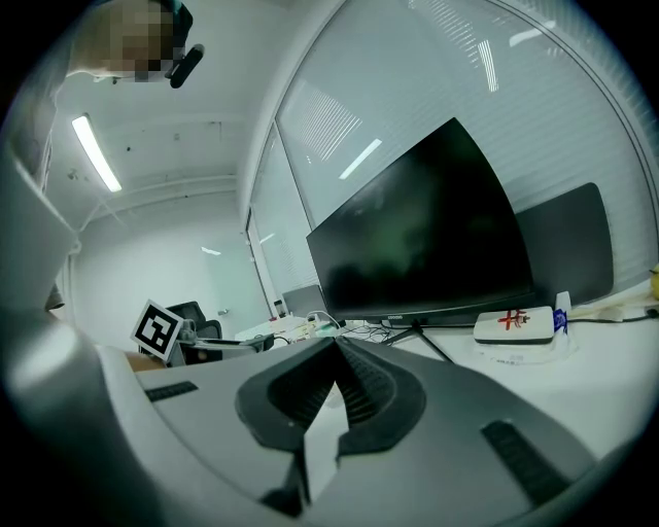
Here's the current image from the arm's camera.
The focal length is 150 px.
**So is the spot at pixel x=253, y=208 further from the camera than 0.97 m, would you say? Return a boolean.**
true

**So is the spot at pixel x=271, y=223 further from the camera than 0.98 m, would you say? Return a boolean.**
true

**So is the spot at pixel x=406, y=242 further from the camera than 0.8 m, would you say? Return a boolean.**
false

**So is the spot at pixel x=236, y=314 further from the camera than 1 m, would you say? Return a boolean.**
true

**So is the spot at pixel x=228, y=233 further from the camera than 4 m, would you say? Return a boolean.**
false

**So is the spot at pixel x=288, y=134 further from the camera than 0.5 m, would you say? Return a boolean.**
true

